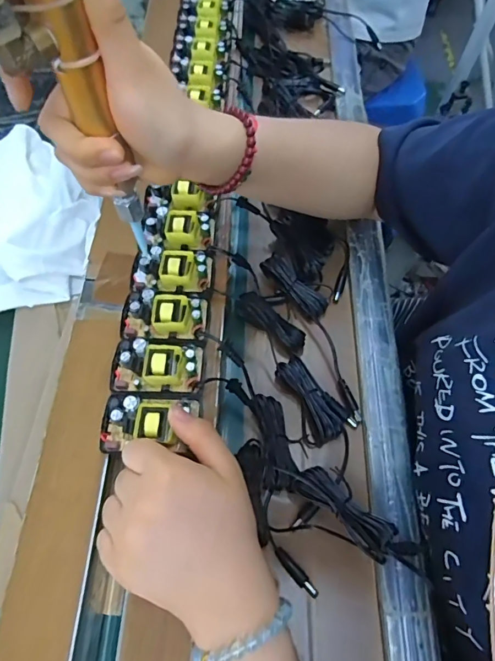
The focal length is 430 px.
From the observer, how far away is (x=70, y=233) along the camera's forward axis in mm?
392

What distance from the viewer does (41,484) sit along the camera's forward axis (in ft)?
1.005

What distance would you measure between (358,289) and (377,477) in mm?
170

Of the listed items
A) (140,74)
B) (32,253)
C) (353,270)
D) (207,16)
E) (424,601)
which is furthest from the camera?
(207,16)

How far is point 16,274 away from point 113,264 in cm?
8.5

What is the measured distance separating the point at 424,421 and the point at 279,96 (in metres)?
0.419

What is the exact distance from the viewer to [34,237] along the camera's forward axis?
375mm

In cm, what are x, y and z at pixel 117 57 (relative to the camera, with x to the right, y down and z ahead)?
(-6.2, -13.1, 19.9)

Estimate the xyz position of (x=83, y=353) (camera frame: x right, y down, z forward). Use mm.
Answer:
(-132, 18, 350)

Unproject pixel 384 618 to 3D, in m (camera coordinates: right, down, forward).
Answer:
(0.094, 0.197, 0.305)

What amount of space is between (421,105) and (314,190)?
806 mm

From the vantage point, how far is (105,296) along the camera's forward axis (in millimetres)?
367

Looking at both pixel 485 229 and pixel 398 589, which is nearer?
pixel 485 229

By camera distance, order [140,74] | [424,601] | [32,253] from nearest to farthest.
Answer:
1. [140,74]
2. [424,601]
3. [32,253]

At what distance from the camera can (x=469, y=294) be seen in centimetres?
30.2

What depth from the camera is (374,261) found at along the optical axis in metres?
0.422

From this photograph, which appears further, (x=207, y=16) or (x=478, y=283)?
(x=207, y=16)

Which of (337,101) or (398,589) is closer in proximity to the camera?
(398,589)

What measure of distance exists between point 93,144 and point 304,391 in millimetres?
243

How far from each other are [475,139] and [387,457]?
242 millimetres

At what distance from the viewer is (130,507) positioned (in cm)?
25.2

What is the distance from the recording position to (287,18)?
0.602m

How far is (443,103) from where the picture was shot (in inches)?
42.22
